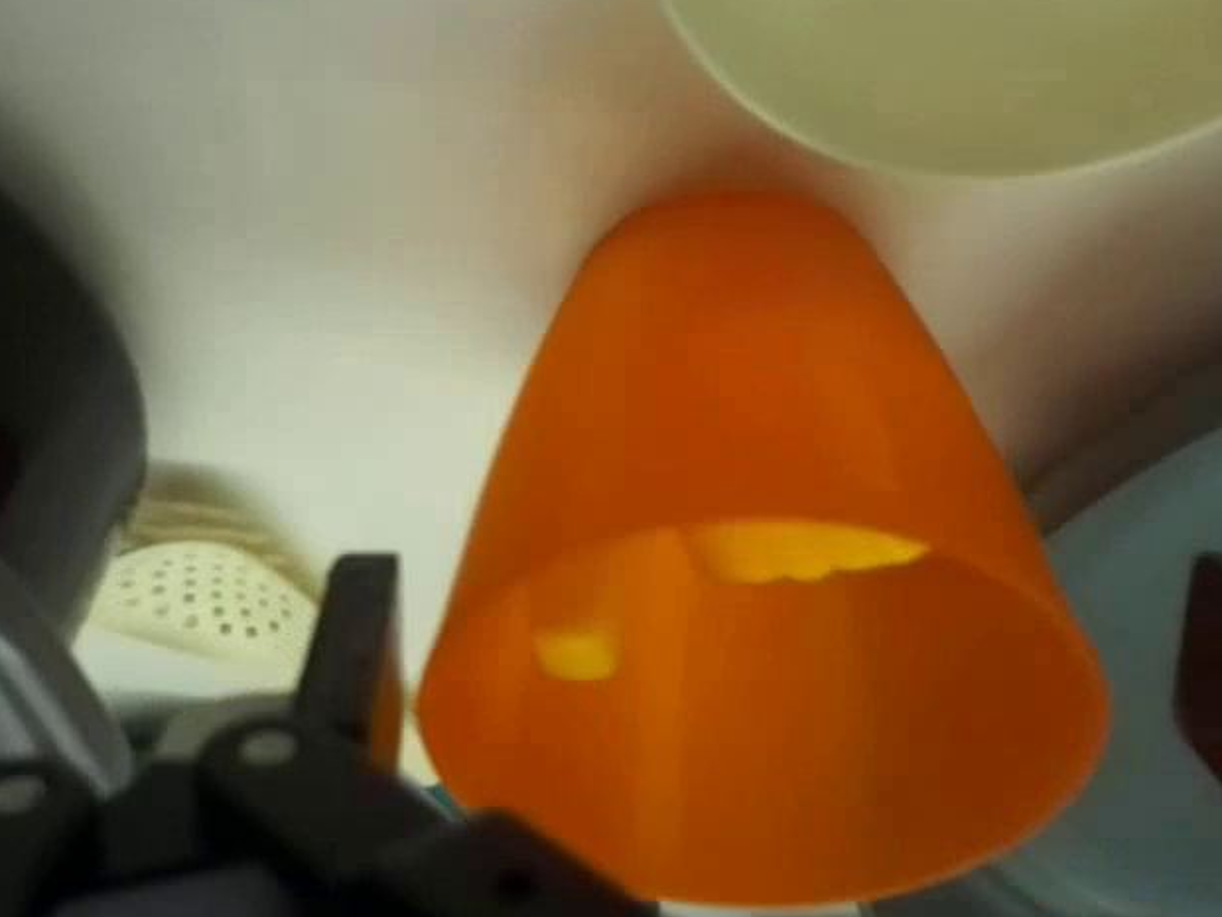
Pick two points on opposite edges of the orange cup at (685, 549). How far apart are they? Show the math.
True size ~ 8.9 cm
Opposite edges: (561, 300), (861, 900)
Size in the image = sqrt((861 - 561)**2 + (900 - 300)**2) = 671 px
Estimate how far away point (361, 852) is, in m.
0.098
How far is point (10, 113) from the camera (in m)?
0.213
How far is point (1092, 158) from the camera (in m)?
0.160
